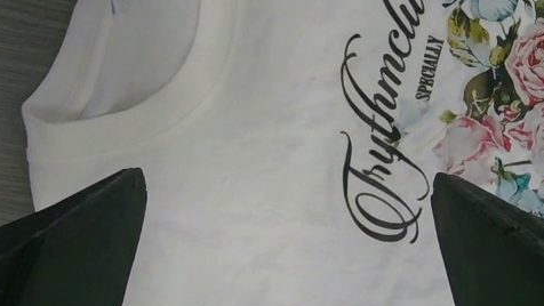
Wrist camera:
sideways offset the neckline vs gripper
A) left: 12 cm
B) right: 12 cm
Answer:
A)
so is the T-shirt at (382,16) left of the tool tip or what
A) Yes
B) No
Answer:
B)
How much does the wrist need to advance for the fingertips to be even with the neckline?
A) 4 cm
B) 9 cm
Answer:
B)
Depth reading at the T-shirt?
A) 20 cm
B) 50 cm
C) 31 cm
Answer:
C)
